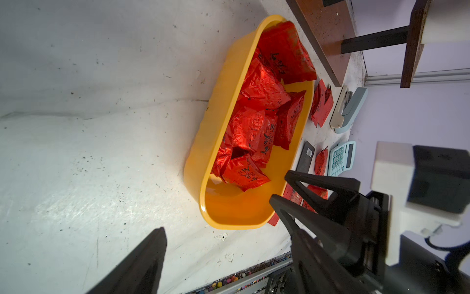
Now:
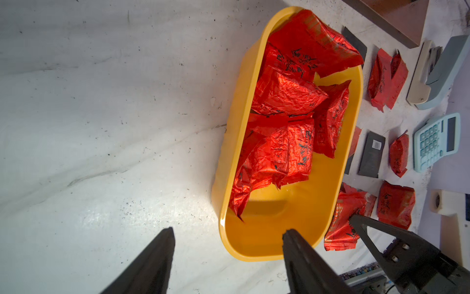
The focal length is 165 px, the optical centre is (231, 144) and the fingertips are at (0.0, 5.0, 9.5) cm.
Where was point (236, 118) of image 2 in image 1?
[222, 96]
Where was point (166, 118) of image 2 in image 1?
[149, 74]
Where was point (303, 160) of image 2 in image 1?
[265, 149]
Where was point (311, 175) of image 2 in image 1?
[268, 164]
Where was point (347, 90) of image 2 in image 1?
[303, 97]
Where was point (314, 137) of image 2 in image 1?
[275, 131]
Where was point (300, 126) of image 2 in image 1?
[267, 119]
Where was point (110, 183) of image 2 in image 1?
[66, 128]
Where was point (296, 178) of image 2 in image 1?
[257, 165]
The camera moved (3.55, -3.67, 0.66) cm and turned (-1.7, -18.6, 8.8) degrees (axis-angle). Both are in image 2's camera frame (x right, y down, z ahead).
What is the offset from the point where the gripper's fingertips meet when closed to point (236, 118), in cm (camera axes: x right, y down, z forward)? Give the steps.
Match in image 1: (222, 96)
Lens distortion: small
Without the rotation = (222, 96) rotated by (1.7, 18.6, -8.8) degrees = (269, 87)
Shift in x = 269 - 236 = 33 px
Pixels from centre = 269 - 231 = 38 px
Depth = (focal length × move right - pixels from centre × move ahead) / shift = (165 × 3.55 - 38 × 0.66) / 33 = (585.75 - 25.08) / 33 = 560.67 / 33 = 17.0 cm
Right of the camera ≈ 0.5 cm
Down from the camera ≈ -2.5 cm
From the fingertips = (right, down, depth) - fingertips = (0.5, -2.5, 17.0) - (0.0, 5.0, 9.5) = (0.5, -7.5, 7.5) cm
Between the fingers? no
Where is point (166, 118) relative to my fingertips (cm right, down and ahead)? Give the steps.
Match in image 1: (149, 74)
Lens distortion: small, but non-square pixels can throw off triangulation
Depth by eye ≈ 18.2 cm
Right of the camera ≈ -7.1 cm
Down from the camera ≈ -2.7 cm
From the fingertips = (right, down, depth) - fingertips = (-7.1, -2.7, 18.2) - (0.0, 5.0, 9.5) = (-7.1, -7.7, 8.7) cm
Between the fingers? no
